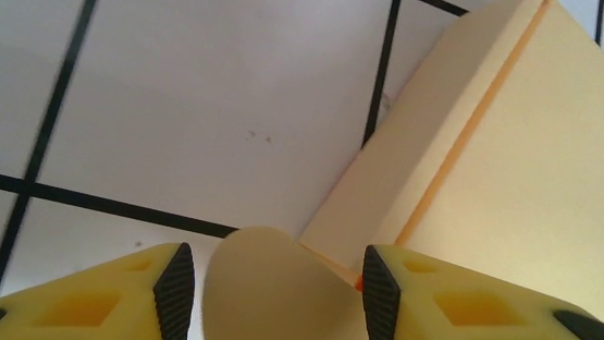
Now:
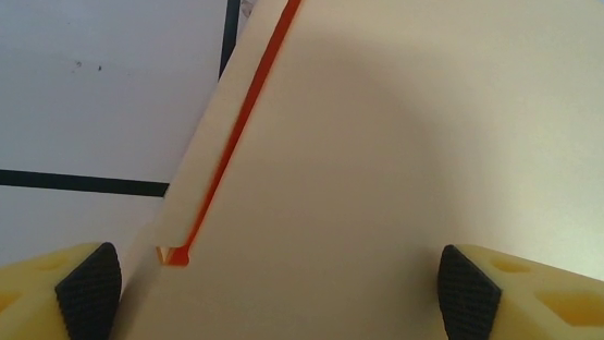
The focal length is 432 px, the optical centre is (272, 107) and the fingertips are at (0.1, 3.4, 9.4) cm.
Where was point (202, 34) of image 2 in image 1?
[350, 119]
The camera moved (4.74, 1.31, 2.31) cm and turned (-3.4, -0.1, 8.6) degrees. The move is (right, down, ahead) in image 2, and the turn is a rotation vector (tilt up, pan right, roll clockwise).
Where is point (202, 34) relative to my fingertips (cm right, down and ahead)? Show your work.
Same point in image 1: (350, 119)
Lens distortion: small
Without the rotation = (350, 119) rotated by (3.4, 0.1, -8.6) degrees = (350, 82)
Parallax in x = 350 - 202 = 148 px
Pixels from centre = 350 - 272 = 78 px
Depth = (focal length · move right - pixels from centre · move ahead) / parallax = (432 · 4.74 - 78 · 2.31) / 148 = (2047.68 - 180.18) / 148 = 1867.5 / 148 = 12.6 cm
Right of the camera = (x - centre x) · depth / focal length = (202 - 272) · 12.6 / 432 = -2.0 cm
Down from the camera = (y - centre y) · depth / focal length = (34 - 107) · 12.6 / 432 = -2.1 cm
Offset = (right, down, depth) - fingertips = (-2.0, -2.1, 12.6) - (0.1, 3.4, 9.4) = (-2.1, -5.5, 3.2) cm
Would closing now pinch that exact spot? no
